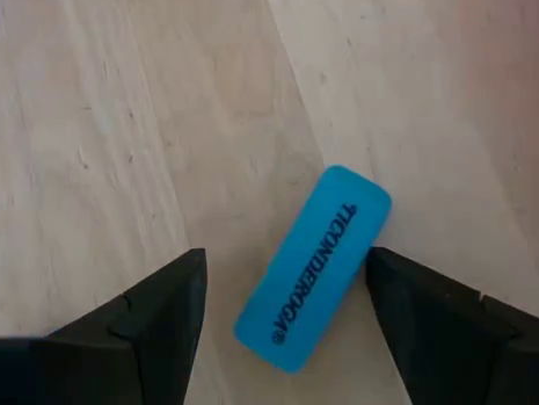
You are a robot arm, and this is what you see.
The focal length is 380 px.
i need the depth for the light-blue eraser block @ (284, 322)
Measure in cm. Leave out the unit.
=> 9.7
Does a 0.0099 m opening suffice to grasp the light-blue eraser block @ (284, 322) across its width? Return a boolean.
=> false
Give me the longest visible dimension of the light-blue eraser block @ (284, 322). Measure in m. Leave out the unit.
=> 0.053
